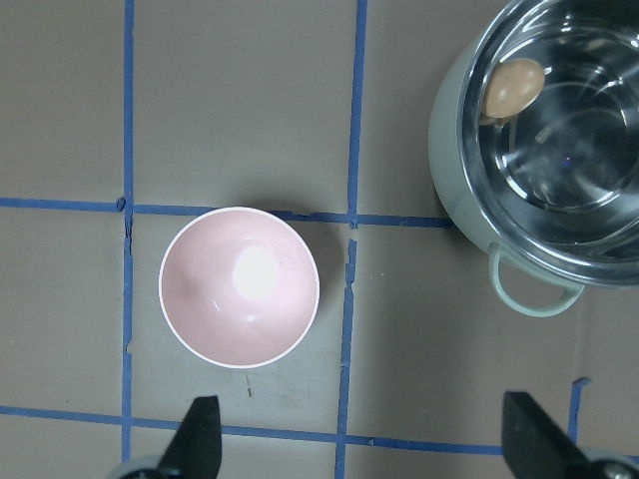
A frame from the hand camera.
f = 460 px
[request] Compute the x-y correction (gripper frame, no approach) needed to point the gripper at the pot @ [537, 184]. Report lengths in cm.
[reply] Shift 18.1 centimeters right and 8.1 centimeters up.
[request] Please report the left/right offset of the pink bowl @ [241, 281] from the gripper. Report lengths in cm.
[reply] It's 9.7 centimeters left.
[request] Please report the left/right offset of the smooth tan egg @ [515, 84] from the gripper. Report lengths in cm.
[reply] It's 14.8 centimeters right.
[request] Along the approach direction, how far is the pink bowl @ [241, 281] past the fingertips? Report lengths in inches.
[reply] 12.6 inches or so.
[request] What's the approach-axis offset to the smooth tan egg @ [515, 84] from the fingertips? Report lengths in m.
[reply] The smooth tan egg @ [515, 84]: 0.239 meters.
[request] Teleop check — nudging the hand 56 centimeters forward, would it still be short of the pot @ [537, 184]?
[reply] No
